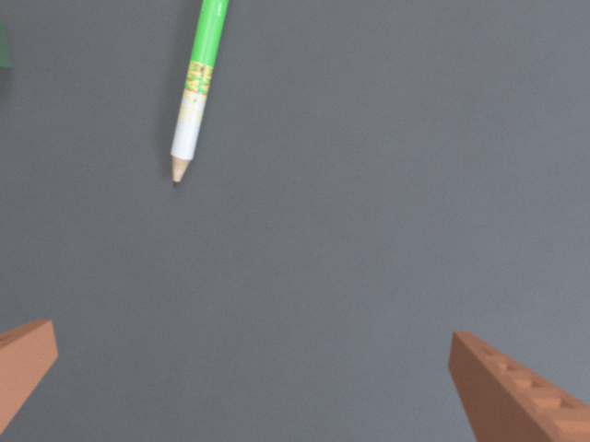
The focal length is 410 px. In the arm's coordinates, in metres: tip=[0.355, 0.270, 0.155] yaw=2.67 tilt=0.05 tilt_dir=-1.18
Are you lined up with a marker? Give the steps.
Marker: pixel (197, 84)
Going straight down, the gripper lands at: (288, 222)
Error right in the image ≈ -0.046 m
Error up in the image ≈ 0.072 m
Image right, in the arm's axes = (cos(yaw), sin(yaw)) = (cos(2.67), sin(2.67)) = (-0.891, 0.454)
Image up, in the arm's axes = (-sin(yaw), cos(yaw)) = (-0.454, -0.891)
Move = error right · image right + error up · image up = -0.046 · (-0.891, 0.454) + 0.072 · (-0.454, -0.891) = (0.008, -0.085) m
Target = tip + move = (0.355, 0.270) + (0.008, -0.085) = (0.363, 0.185) m
Distance to move = √(0.008² + (-0.085)²) = 0.085 m
Lined up (within 0.02 m)? 0.085 ≥ 0.02, so no
